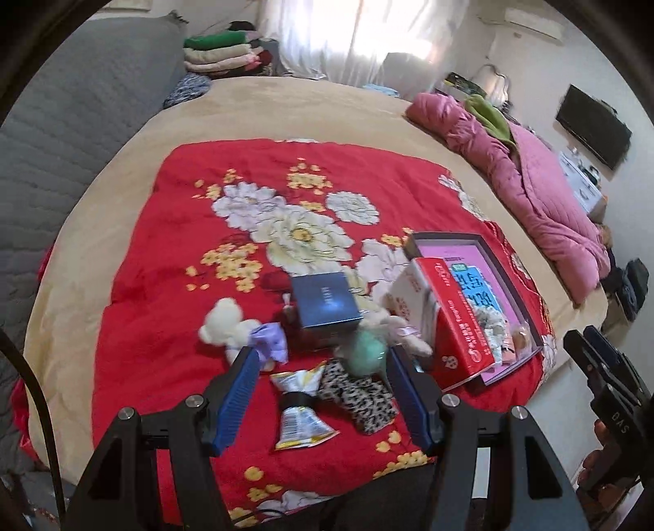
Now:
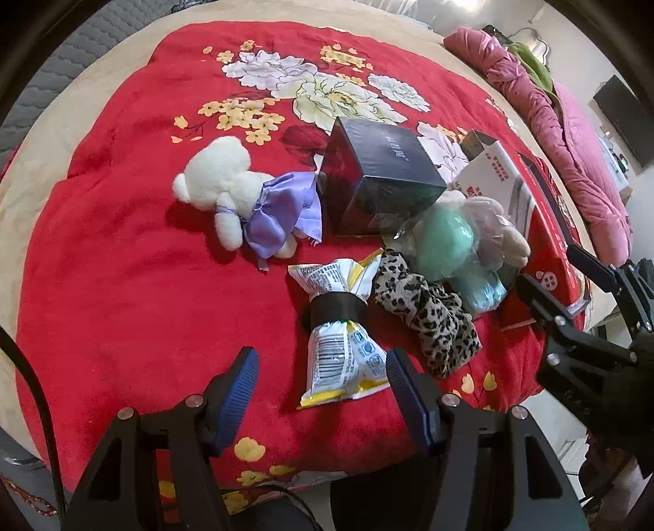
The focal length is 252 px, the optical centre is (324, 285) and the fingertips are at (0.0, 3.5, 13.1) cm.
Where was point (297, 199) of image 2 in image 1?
[269, 342]
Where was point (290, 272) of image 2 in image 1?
[271, 379]
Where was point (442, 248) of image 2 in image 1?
[360, 358]
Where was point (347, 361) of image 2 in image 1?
[299, 426]
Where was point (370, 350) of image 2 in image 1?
[313, 420]
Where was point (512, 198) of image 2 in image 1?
[424, 305]
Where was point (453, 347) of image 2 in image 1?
[376, 415]
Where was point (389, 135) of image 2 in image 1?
[326, 285]
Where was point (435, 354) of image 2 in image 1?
[359, 420]
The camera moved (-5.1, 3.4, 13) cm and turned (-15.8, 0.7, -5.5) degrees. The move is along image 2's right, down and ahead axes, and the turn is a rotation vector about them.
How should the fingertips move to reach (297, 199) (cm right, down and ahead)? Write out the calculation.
In image 1: (269, 342)
Lens distortion: too large to triangulate
Estimated depth ≈ 14.4 cm
Right of the camera ≈ -1.6 cm
Down from the camera ≈ -5.2 cm
From the fingertips = (right, down, depth) - fingertips = (-1.6, -5.2, 14.4) - (0.0, 3.5, 13.1) = (-1.6, -8.7, 1.3) cm
Between the fingers? no
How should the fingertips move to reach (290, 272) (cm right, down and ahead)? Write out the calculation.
In image 1: (271, 379)
Lens distortion: too large to triangulate
Estimated depth ≈ 17.4 cm
Right of the camera = (x - centre x) · depth / focal length = (290 - 324) · 17.4 / 252 = -2.3 cm
Down from the camera = (y - centre y) · depth / focal length = (272 - 285) · 17.4 / 252 = -0.9 cm
From the fingertips = (right, down, depth) - fingertips = (-2.3, -0.9, 17.4) - (0.0, 3.5, 13.1) = (-2.3, -4.4, 4.3) cm
Between the fingers? no
